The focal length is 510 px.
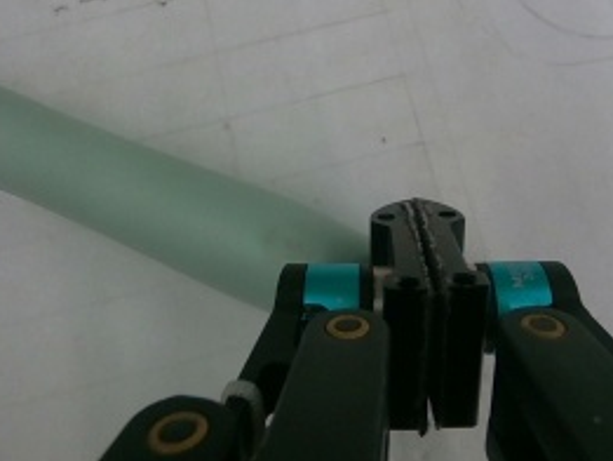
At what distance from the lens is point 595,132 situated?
12.2 cm

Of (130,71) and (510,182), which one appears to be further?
(130,71)

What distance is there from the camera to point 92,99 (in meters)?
0.14

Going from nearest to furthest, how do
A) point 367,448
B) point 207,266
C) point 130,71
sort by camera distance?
point 367,448
point 207,266
point 130,71

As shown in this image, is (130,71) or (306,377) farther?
(130,71)

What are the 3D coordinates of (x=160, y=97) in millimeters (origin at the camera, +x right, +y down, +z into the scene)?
(-39, -36, 141)

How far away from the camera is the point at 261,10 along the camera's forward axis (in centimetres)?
14.1

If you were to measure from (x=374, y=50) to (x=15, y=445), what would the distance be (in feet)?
0.44

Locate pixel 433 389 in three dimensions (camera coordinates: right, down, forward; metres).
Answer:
(0.020, 0.025, 0.079)

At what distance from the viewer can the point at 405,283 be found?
0.255 feet

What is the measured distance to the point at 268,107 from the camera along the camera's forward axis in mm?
136

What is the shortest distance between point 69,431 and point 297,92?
10.1 cm

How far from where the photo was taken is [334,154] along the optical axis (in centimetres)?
13.1

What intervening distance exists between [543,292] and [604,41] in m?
0.09

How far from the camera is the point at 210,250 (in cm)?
11.3

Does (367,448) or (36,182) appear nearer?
(367,448)

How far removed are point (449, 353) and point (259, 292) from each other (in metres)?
0.04

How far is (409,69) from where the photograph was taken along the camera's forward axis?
0.13 m

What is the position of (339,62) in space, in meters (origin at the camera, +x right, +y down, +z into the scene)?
(0.009, -0.045, 0.135)

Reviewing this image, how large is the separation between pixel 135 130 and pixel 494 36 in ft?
0.32

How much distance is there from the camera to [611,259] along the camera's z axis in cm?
11.6

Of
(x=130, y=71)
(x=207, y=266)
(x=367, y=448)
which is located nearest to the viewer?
(x=367, y=448)

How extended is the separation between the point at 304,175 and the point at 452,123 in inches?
1.58
